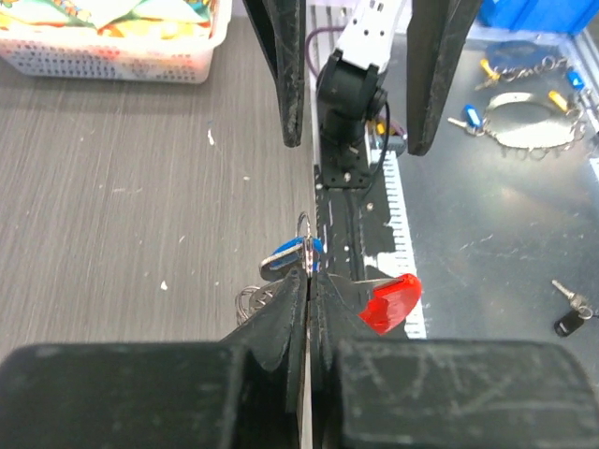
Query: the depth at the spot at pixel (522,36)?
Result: The depth is 0.788 meters.
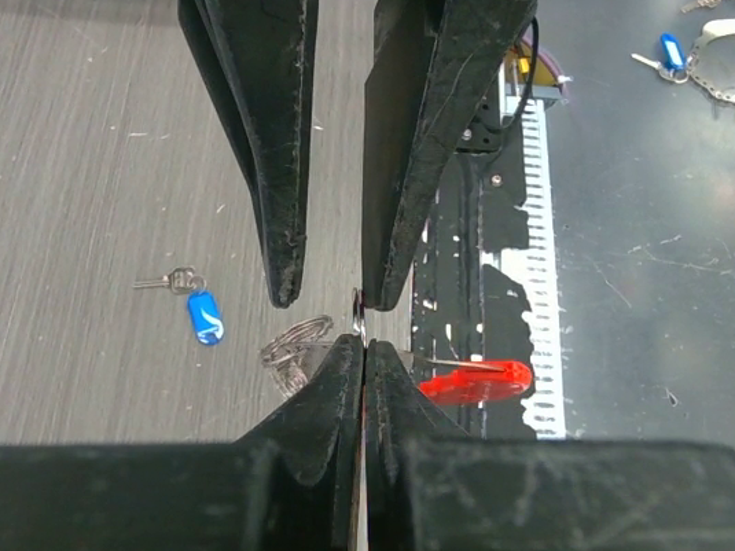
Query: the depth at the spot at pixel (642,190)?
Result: The depth is 0.570 meters.
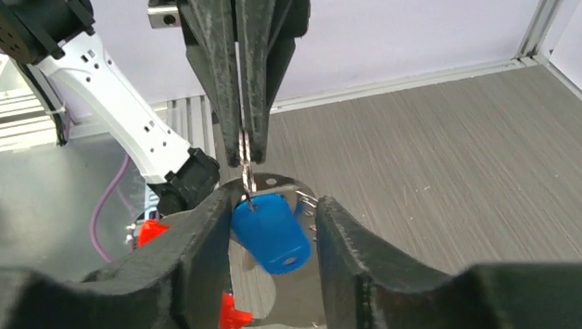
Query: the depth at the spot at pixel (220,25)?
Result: The depth is 0.137 meters.
